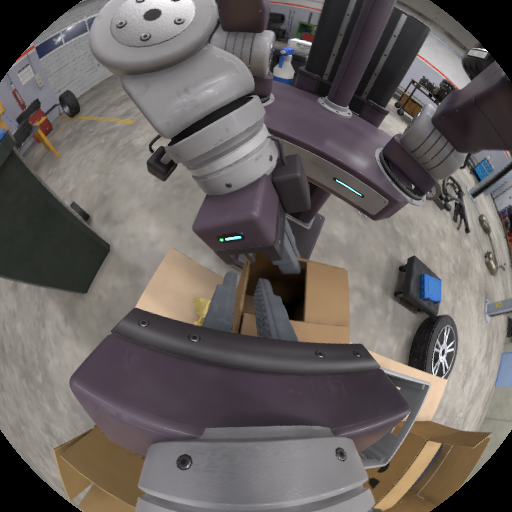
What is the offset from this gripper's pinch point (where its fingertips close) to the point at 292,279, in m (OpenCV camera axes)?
(0.066, 0.006, 0.099)

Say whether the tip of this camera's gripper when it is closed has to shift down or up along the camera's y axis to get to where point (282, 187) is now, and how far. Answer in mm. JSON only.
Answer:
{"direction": "up", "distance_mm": 78}

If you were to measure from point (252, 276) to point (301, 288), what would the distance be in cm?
8.8

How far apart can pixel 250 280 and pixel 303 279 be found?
0.088m

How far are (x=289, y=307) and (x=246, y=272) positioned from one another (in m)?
0.217

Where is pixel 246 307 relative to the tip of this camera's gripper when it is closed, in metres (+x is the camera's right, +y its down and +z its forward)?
(-0.009, 0.074, 0.185)

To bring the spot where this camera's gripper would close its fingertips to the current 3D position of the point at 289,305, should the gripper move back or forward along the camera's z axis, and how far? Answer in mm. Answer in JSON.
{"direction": "forward", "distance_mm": 204}

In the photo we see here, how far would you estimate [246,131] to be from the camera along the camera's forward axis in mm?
86

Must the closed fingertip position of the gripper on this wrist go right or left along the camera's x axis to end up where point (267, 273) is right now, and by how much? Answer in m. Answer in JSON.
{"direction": "right", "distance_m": 0.027}

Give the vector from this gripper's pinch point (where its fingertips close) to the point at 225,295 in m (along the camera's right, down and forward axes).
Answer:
(-0.011, -0.003, -0.058)

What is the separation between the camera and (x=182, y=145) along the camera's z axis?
3.20 inches

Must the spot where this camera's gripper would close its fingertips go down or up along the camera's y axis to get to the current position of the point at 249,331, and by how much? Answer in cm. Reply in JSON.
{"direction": "down", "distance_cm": 4.2}

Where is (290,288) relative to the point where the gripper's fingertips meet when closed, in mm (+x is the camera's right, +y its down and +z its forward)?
(70, 26, 132)

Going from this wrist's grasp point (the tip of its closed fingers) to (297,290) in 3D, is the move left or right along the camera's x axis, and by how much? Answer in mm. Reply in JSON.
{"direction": "right", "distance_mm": 83}

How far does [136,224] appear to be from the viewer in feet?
3.477

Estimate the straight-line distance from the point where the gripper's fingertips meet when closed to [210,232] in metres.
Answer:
0.087

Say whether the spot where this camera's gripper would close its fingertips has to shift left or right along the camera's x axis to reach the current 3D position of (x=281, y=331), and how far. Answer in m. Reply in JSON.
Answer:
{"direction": "right", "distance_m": 0.024}

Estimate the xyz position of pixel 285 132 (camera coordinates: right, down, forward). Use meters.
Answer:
(0.048, -0.201, 0.255)

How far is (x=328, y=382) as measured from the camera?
0.164 ft

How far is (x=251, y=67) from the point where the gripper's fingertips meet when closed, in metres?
0.350
